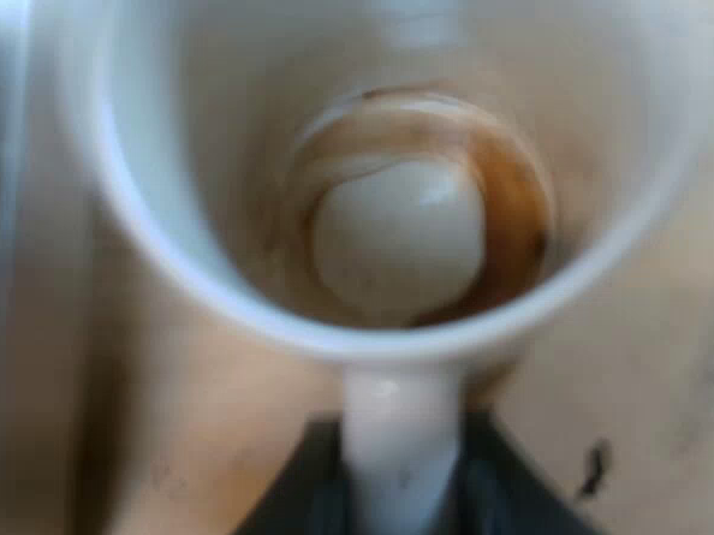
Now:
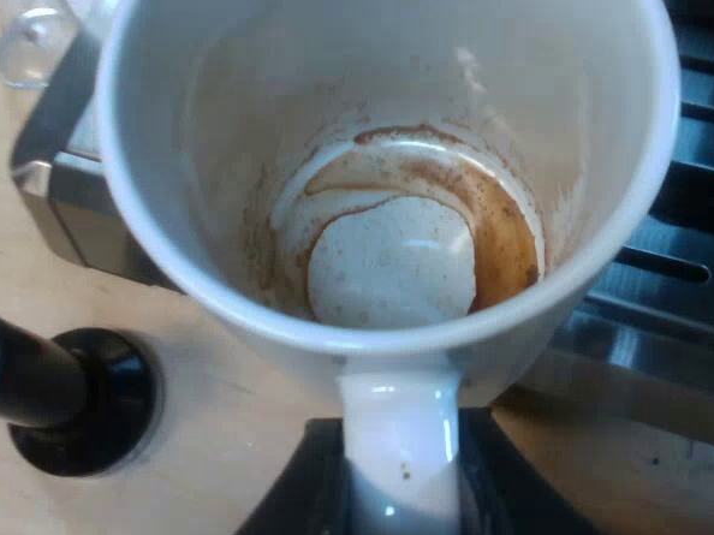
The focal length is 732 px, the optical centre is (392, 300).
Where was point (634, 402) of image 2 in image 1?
out of view
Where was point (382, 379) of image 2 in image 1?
moved
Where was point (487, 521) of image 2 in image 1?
on the gripper
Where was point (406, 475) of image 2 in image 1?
moved
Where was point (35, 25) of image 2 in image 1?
out of view
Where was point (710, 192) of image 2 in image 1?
out of view
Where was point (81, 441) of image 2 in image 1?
out of view
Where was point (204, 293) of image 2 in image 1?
moved
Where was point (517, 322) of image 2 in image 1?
moved
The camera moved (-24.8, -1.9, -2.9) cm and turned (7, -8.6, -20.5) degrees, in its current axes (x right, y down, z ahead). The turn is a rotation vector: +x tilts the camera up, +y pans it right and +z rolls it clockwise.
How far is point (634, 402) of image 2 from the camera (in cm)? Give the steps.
Same point in image 1: out of view, so can't triangulate
Depth ≈ 20.3 cm
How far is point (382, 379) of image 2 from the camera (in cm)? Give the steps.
Same point in image 1: it moved, so can't triangulate
Depth ≈ 9.9 cm
